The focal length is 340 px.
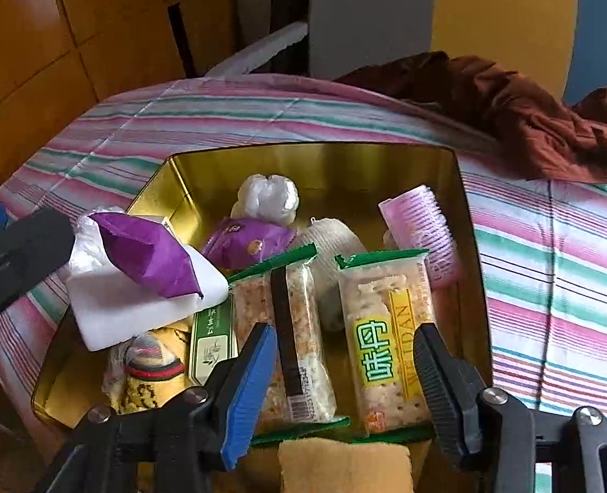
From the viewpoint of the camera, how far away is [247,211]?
0.282m

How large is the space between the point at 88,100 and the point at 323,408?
3.533ft

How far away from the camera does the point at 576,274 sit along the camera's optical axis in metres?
0.215

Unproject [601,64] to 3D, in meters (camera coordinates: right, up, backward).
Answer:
(0.725, 0.461, -0.500)

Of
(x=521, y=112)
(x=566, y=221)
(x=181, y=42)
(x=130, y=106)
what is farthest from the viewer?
(x=181, y=42)

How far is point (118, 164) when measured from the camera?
17.63 inches

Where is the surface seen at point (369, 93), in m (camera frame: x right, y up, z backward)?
(0.086, 0.210, -0.424)

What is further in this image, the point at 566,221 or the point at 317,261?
the point at 566,221

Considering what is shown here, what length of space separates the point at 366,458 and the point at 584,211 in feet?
1.029

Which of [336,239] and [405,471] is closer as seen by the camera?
[405,471]

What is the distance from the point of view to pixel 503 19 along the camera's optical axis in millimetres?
588

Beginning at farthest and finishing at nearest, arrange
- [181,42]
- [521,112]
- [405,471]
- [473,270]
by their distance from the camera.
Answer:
[181,42] > [521,112] > [473,270] > [405,471]

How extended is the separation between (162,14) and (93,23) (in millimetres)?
289

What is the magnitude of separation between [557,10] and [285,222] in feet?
2.816

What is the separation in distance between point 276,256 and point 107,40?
105.3 cm

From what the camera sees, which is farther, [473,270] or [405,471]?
[473,270]

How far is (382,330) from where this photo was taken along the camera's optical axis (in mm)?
170

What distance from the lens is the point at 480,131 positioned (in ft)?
1.121

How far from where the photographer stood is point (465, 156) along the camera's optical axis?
1.076ft

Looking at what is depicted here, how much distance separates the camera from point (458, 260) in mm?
197

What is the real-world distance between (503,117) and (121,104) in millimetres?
753

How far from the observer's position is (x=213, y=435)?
0.227 ft

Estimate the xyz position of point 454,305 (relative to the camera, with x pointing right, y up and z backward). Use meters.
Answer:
(0.106, -0.043, -0.219)
